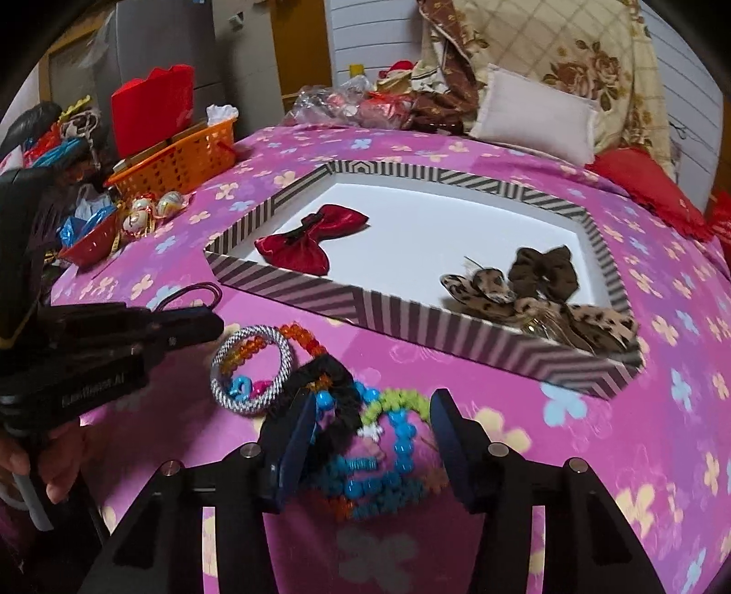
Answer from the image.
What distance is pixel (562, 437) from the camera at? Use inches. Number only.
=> 4.9
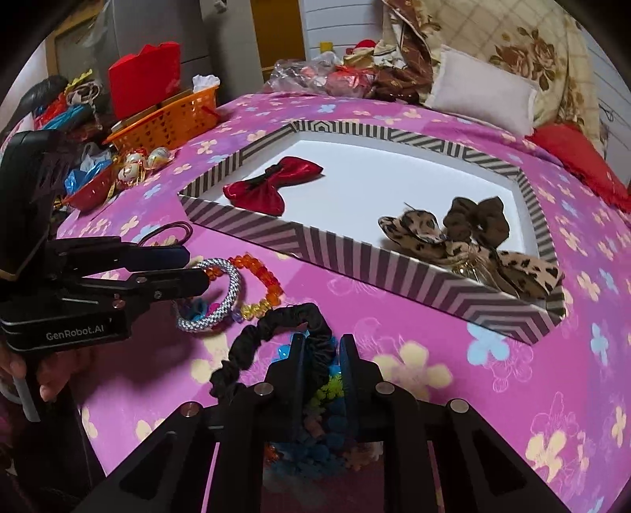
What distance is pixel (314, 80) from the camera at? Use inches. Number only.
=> 29.3
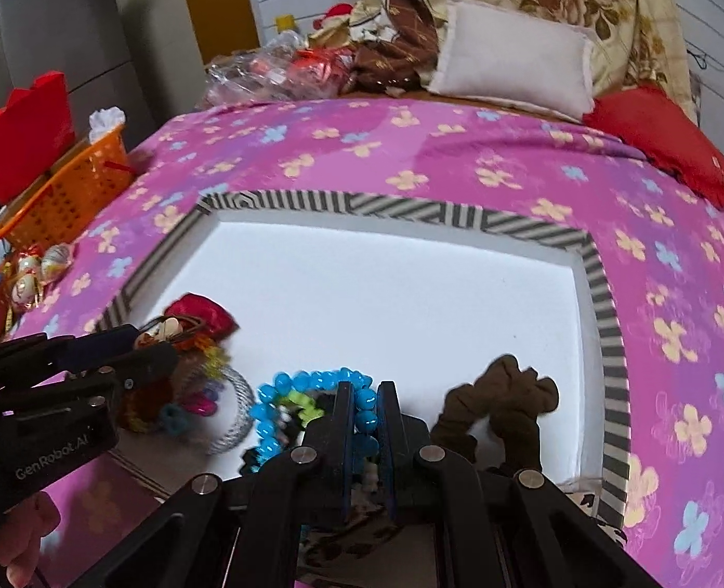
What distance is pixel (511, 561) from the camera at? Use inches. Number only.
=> 1.9
